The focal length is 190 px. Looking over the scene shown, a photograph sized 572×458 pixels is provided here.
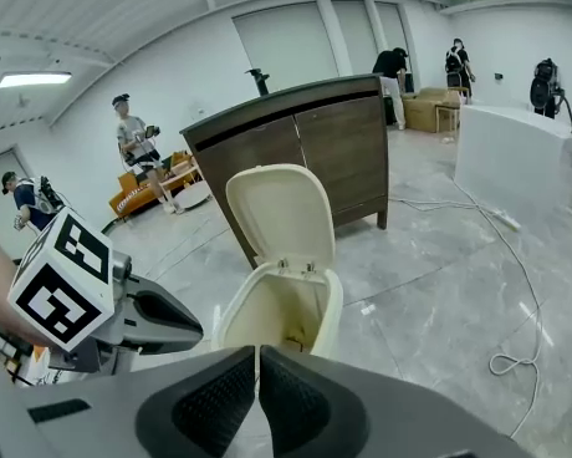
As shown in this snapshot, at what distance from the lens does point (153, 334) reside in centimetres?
13.7

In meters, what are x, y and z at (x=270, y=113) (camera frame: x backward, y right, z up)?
(-0.618, -0.045, 0.402)

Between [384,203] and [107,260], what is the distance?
41.72 inches

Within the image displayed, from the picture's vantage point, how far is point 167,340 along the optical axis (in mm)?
145

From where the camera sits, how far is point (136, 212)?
303.5 centimetres

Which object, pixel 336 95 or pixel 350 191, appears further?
pixel 350 191

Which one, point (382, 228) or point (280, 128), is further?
point (382, 228)

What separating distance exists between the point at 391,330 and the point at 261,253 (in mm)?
566

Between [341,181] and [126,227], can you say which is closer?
[341,181]

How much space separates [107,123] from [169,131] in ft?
4.303

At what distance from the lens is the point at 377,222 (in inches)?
41.26

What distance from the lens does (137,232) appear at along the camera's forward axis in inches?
85.62

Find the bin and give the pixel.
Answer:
(322, 305)

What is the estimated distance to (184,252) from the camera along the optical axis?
1384 mm

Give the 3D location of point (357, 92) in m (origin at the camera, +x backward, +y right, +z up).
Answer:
(-0.644, 0.280, 0.521)

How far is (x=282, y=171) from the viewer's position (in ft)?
0.870

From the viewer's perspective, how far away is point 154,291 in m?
0.179

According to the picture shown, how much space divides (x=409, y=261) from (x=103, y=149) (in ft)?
15.685
